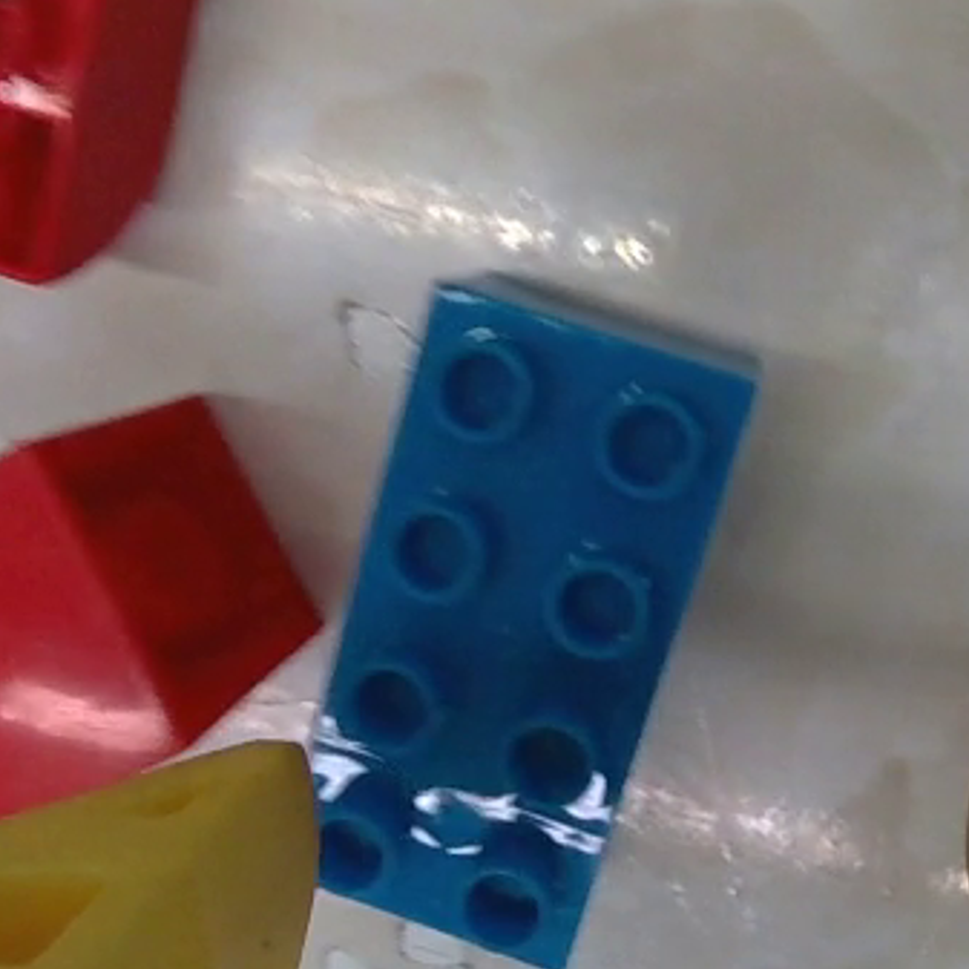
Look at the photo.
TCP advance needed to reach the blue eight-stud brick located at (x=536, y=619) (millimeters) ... 20
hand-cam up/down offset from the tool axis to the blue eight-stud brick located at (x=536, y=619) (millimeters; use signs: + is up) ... 3
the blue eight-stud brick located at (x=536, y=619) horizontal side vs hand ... left
